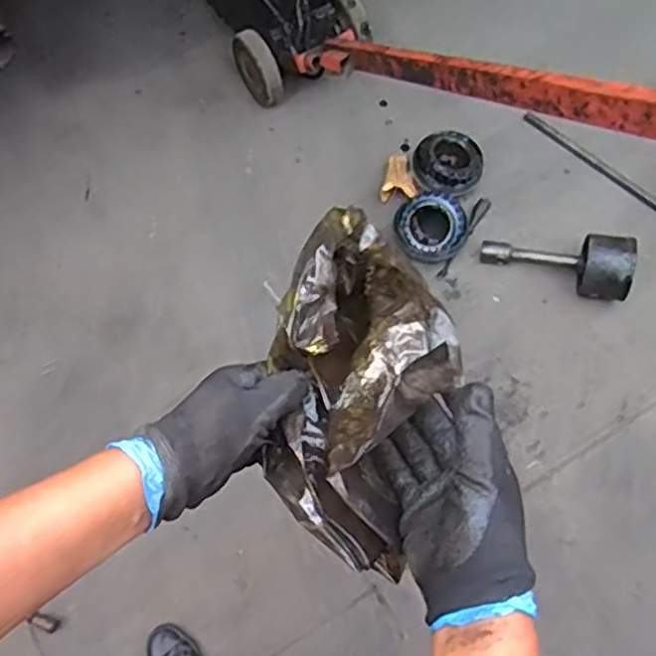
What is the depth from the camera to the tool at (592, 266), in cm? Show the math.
Opposite edges: (479, 257), (635, 269)
True span across the view ≈ 33.4 cm
Span in pixels = √((635 − 479)² + (269 − 257)²) = 156 px
Focal length ≈ 700 px
Distance from the camera = focal length × true span ÷ span in pixels = 700 × 33.4 ÷ 156 = 149.9 cm
